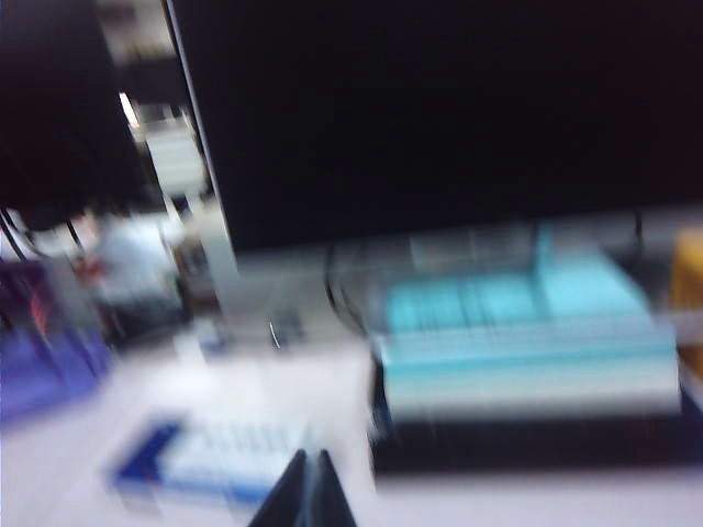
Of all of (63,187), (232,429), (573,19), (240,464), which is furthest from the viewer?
(63,187)

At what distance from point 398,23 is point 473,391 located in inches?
12.40

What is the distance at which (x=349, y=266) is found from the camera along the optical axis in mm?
653

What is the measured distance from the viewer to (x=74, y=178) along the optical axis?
0.758 meters

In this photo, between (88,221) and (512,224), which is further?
(88,221)

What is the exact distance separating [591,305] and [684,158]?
157 millimetres

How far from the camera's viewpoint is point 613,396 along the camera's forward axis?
0.427m

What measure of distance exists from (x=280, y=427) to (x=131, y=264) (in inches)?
17.79

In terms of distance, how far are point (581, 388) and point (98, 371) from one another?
1.933 ft

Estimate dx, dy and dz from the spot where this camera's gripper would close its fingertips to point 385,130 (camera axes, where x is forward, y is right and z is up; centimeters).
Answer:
(33.0, 3.2, 15.0)

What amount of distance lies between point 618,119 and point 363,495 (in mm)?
390

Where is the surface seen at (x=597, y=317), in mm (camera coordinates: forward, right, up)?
(479, 228, -53)

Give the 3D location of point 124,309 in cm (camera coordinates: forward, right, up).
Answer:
(75.7, -35.2, -7.1)

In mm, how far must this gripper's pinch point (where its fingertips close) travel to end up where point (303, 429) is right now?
433

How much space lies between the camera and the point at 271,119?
42.6 cm

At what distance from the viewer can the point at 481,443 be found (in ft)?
1.430

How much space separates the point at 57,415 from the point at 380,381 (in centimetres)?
42.0

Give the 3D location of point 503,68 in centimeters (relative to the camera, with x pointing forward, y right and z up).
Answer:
(40.1, 11.6, 15.5)

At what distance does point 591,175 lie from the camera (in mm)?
435

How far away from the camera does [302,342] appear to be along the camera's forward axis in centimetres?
69.2

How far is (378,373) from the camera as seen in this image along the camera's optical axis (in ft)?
1.661

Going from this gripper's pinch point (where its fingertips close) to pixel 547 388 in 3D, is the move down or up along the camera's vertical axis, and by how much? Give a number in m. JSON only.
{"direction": "down", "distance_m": 0.073}

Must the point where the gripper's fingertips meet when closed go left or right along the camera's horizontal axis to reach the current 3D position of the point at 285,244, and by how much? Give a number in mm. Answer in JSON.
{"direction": "left", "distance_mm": 60}

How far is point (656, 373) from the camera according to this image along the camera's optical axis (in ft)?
1.395

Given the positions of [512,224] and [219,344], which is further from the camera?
[219,344]

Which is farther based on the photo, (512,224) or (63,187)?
(63,187)

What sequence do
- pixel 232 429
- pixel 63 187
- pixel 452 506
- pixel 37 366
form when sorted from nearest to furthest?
pixel 452 506 → pixel 232 429 → pixel 37 366 → pixel 63 187
